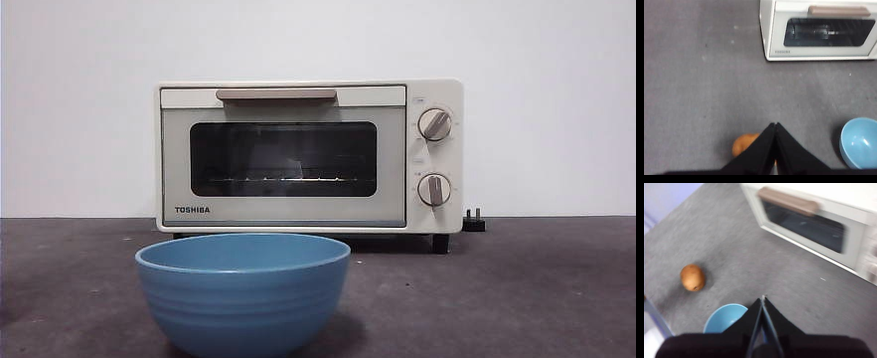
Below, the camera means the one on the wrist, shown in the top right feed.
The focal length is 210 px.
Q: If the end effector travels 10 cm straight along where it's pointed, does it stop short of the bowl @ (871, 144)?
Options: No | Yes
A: Yes
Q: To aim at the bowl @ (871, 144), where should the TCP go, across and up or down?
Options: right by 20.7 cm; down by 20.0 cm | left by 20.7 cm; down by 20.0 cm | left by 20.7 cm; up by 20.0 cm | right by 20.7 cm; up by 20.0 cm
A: right by 20.7 cm; down by 20.0 cm
